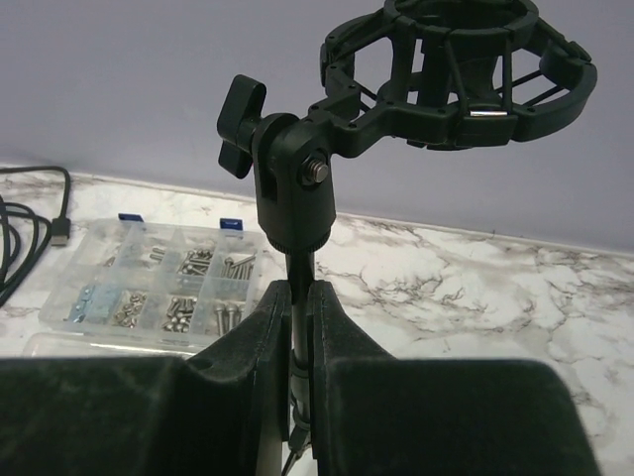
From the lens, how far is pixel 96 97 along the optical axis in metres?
0.449

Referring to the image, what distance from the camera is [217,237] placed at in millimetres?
449

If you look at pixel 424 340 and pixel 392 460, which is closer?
pixel 392 460

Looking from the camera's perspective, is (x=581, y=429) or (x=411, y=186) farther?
(x=411, y=186)

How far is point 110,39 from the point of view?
0.390 meters

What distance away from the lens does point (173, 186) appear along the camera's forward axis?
53.9 cm

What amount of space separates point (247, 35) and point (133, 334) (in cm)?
31.6

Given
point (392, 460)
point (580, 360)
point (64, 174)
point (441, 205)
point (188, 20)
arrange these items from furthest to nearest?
1. point (64, 174)
2. point (441, 205)
3. point (580, 360)
4. point (188, 20)
5. point (392, 460)

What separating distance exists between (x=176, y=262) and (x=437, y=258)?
30.7 centimetres

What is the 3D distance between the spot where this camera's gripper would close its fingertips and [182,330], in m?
0.291

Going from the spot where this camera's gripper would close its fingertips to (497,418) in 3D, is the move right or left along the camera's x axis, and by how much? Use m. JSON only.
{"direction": "right", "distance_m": 0.020}

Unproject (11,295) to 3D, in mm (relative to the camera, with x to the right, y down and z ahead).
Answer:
(-340, 60, 424)

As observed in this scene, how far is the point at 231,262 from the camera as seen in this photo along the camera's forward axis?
1.437 ft

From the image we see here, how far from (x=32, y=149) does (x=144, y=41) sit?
0.279 m

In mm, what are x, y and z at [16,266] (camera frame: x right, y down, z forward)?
(-352, 30, 446)

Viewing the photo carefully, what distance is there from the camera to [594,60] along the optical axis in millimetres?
331

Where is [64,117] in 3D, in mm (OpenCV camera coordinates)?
(-318, -153, 480)

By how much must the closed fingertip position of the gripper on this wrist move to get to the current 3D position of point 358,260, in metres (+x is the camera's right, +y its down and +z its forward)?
(0.052, 0.005, 0.319)

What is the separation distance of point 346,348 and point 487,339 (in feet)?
1.236

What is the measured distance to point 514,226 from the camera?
19.55 inches

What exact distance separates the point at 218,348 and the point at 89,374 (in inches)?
2.05

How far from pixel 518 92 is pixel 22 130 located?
600mm

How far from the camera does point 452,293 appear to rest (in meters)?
0.443

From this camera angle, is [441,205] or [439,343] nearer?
[439,343]

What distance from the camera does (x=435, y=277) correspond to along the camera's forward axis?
17.93 inches

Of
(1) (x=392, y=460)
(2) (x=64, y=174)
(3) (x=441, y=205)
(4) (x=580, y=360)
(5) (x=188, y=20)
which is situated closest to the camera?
(1) (x=392, y=460)

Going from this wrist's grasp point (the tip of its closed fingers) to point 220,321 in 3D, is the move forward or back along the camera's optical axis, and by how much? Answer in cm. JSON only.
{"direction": "forward", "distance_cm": 24.9}
